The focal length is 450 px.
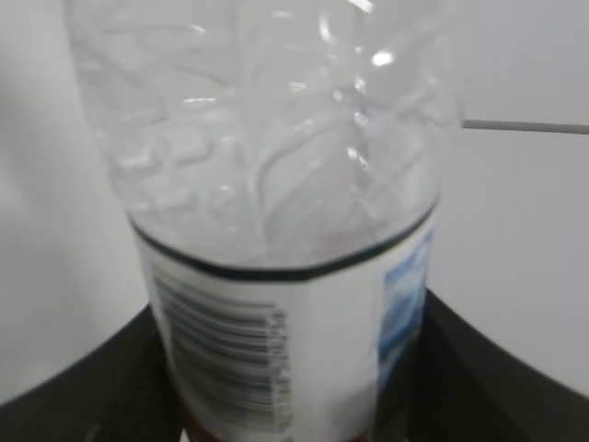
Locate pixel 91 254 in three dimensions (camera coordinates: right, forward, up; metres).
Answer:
(-0.119, 0.264, -0.029)

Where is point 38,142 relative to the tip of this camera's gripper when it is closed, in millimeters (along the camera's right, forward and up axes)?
(-127, 104, 56)

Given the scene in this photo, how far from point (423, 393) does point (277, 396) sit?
0.118ft

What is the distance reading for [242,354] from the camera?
0.064 metres

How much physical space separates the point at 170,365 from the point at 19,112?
184mm

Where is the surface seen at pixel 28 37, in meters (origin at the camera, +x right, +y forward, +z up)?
(-0.128, 0.217, 0.079)

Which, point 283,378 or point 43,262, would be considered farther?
point 43,262

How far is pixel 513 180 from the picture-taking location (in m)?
0.323

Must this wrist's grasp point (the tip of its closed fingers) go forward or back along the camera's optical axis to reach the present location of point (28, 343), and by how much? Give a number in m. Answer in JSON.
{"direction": "forward", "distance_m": 0.102}

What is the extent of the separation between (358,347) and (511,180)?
295mm

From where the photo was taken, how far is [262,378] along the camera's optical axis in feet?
0.216

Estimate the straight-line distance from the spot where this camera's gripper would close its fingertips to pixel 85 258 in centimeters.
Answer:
18.2

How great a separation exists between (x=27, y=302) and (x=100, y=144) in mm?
94

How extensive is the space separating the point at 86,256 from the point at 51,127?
0.244 feet

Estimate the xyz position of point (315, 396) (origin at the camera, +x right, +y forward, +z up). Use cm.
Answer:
(0.3, 6.9, -2.9)

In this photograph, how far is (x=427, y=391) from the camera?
3.42 inches

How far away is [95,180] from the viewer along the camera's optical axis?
26.5 centimetres

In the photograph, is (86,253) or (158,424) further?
(86,253)

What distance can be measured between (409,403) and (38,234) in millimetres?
203

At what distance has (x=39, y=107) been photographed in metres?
0.226

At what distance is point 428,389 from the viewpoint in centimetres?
8.6

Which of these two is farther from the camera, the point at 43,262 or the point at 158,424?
the point at 43,262

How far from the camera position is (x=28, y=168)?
0.724ft

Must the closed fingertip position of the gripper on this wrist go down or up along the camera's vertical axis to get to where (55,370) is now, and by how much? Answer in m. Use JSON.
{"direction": "down", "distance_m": 0.063}

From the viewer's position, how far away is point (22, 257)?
219 mm
